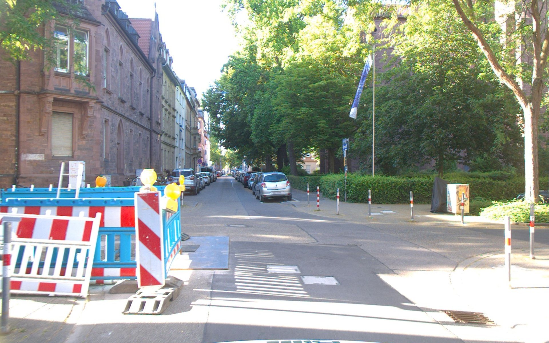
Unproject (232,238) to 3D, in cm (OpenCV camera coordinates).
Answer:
(-98, 141, 975)

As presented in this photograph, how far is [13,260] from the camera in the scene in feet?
14.0

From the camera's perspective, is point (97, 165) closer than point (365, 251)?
No

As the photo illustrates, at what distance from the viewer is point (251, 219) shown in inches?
545

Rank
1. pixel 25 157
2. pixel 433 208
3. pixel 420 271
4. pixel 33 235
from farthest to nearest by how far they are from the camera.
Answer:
pixel 25 157 > pixel 433 208 > pixel 420 271 > pixel 33 235

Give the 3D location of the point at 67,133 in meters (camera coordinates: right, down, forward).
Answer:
(-10.05, -1.59, 21.91)

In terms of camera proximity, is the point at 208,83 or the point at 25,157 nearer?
the point at 25,157

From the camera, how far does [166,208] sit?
17.7 ft

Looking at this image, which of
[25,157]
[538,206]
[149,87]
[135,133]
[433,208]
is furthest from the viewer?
[149,87]

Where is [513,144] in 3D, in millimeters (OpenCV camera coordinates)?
(11641, -1145, 22931)

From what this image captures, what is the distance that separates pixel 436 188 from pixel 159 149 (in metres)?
29.9

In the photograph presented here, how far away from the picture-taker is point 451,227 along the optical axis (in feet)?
45.6

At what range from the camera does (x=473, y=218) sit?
53.3 feet

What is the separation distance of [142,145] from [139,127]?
1.76 m

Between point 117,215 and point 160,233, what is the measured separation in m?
0.89

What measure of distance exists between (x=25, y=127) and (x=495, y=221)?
19.3 meters

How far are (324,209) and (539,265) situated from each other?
11.5 meters

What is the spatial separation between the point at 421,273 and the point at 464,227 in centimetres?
733

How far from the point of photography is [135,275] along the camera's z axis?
18.9 feet

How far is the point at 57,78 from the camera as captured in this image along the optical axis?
67.6 ft

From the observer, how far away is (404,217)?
1649cm

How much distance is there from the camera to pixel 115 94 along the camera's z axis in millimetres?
26532

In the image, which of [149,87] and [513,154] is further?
[149,87]
